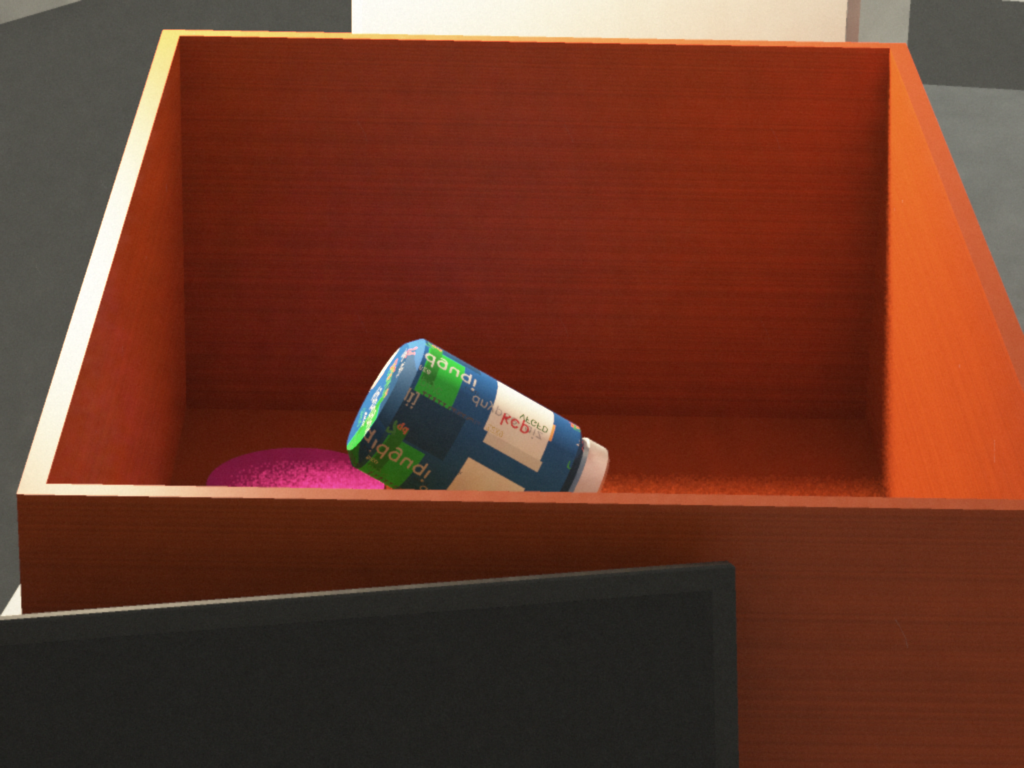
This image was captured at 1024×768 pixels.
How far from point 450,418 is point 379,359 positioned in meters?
0.226

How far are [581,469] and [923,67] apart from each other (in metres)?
4.136

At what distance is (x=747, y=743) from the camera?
1265 millimetres

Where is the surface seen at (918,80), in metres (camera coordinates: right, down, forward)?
(0.212, -0.158, 1.720)

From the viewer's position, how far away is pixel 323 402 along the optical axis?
1.850 m

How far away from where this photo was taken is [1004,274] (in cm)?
208.4

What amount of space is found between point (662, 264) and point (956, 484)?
1.153ft

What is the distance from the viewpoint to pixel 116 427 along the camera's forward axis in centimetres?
148.0

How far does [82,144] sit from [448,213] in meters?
3.471

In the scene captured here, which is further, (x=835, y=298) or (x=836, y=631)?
(x=835, y=298)

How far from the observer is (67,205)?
194.63 inches

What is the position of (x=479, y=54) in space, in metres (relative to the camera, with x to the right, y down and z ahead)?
(-0.017, -0.177, 1.773)

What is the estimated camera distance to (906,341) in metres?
1.688

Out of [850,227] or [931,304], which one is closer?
[931,304]

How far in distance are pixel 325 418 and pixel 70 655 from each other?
0.694 meters

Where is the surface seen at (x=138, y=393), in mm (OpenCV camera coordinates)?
(-178, 5, 1577)

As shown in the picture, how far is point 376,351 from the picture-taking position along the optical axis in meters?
1.839

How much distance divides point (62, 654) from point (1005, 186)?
1215 mm

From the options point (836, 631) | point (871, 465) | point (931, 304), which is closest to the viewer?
point (836, 631)

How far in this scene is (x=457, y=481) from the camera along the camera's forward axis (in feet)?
5.341

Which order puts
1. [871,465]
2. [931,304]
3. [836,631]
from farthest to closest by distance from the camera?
[871,465]
[931,304]
[836,631]

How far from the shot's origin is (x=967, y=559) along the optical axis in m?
1.236
